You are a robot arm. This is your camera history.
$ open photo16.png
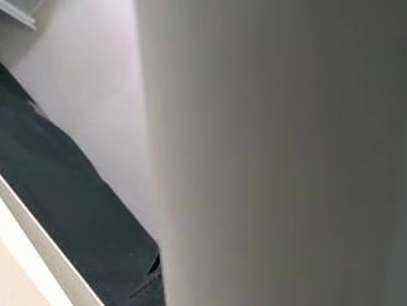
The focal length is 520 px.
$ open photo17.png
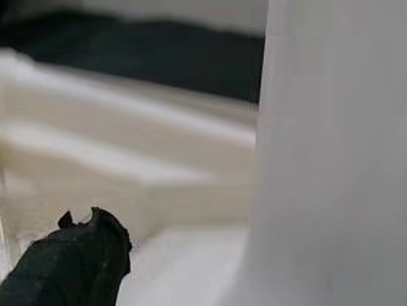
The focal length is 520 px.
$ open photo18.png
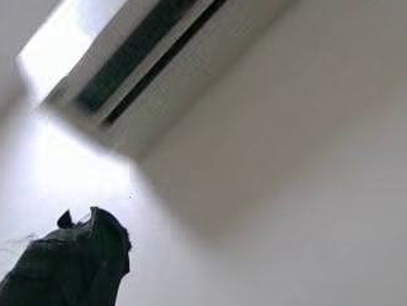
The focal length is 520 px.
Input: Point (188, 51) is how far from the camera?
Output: 54.9 centimeters
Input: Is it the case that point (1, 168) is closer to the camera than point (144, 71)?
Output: no
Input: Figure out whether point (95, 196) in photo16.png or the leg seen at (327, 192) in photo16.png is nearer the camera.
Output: the leg seen at (327, 192) in photo16.png
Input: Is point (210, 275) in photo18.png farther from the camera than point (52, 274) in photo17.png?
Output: yes
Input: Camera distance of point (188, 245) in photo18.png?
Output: 53.6 centimeters
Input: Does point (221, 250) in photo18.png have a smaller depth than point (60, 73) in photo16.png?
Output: yes
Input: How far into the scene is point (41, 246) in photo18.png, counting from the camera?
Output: 8.5 centimeters
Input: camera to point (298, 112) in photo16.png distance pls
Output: 4.0 centimeters
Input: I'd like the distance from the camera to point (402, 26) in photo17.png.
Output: 6.1 centimeters
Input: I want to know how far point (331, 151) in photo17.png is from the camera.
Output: 6.4 centimeters
